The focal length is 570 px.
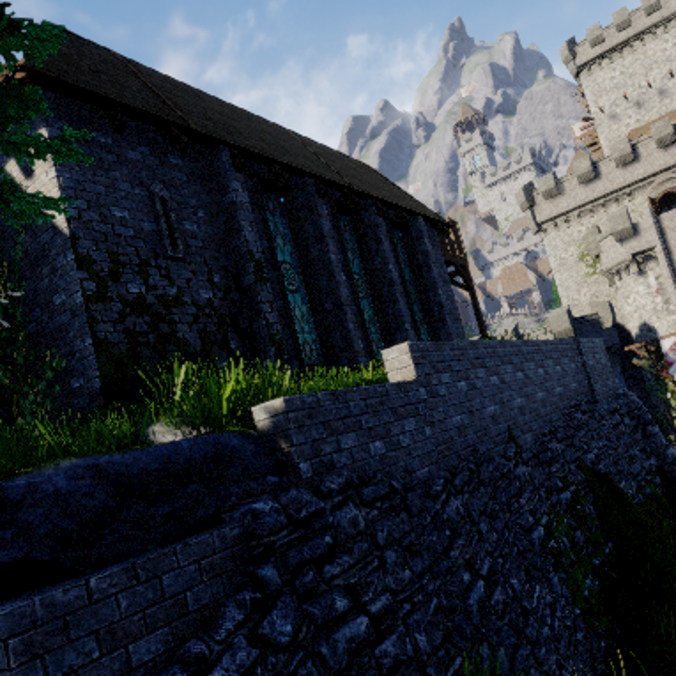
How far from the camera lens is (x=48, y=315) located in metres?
10.7

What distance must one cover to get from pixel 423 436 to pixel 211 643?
4.51 metres

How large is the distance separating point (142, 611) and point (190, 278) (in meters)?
8.47

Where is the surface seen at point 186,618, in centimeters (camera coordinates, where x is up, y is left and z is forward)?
(-229, 122, 458)

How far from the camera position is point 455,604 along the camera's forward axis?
6987 millimetres

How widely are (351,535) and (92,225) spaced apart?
7626mm

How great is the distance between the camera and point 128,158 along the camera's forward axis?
11.8 meters

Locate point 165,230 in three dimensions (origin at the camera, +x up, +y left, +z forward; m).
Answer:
(2.10, 3.39, 11.81)

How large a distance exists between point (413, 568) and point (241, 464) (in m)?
2.59

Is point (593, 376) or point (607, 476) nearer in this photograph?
point (607, 476)

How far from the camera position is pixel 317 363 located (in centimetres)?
1433

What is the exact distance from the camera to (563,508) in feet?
36.5

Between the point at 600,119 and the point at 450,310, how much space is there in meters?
44.7

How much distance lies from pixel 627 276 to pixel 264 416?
41875mm

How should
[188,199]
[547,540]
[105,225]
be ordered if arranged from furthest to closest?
[188,199], [105,225], [547,540]

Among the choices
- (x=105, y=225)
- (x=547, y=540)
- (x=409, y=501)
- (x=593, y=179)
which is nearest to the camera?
(x=409, y=501)

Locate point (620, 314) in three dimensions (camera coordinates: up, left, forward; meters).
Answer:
(1.86, -22.70, 43.85)

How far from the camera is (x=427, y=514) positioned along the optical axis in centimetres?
753

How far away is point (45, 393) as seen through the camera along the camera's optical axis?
32.6ft

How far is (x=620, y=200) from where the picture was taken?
43972 millimetres

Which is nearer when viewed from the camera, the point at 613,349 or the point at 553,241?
the point at 613,349

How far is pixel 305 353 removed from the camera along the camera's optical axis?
46.2 feet
